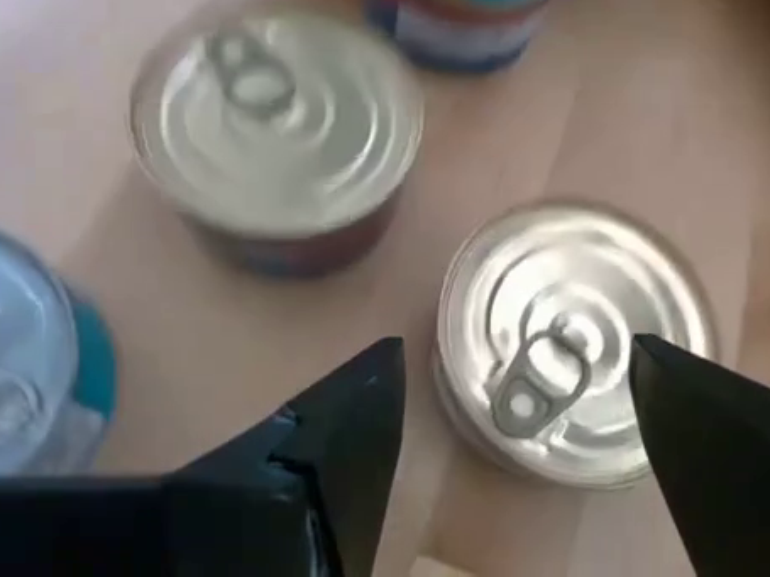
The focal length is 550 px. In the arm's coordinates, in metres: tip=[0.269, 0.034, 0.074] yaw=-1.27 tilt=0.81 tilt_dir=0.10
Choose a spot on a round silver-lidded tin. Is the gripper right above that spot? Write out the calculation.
Round silver-lidded tin: at (569, 280)
Spot straight below the gripper: (463, 404)
Error right in the image ≈ 0.031 m
Error up in the image ≈ 0.037 m
Image right, in the arm's axes = (cos(yaw), sin(yaw)) = (cos(-1.27), sin(-1.27)) = (0.296, -0.955)
Image up, in the arm's axes = (-sin(yaw), cos(yaw)) = (0.955, 0.296)
Move = error right × image right + error up × image up = 0.031 × (0.296, -0.955) + 0.037 × (0.955, 0.296) = (0.045, -0.019) m
Goal = tip + move = (0.269, 0.034) + (0.045, -0.019) = (0.314, 0.015) m
Length of the move = √(0.045² + (-0.019)²) = 0.049 m
Lined up (within 0.02 m)? 0.049 ≥ 0.02, so no
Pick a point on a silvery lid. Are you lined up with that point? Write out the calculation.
Silvery lid: at (276, 95)
Spot straight below the gripper: (463, 404)
Error right in the image ≈ -0.059 m
Error up in the image ≈ 0.093 m
Image right, in the arm's axes = (cos(yaw), sin(yaw)) = (cos(-1.27), sin(-1.27)) = (0.296, -0.955)
Image up, in the arm's axes = (-sin(yaw), cos(yaw)) = (0.955, 0.296)
Move = error right × image right + error up × image up = -0.059 × (0.296, -0.955) + 0.093 × (0.955, 0.296) = (0.071, 0.084) m
Goal = tip + move = (0.269, 0.034) + (0.071, 0.084) = (0.340, 0.118) m
Length of the move = √(0.071² + 0.084²) = 0.110 m
Lined up (within 0.02 m)? 0.110 ≥ 0.02, so no
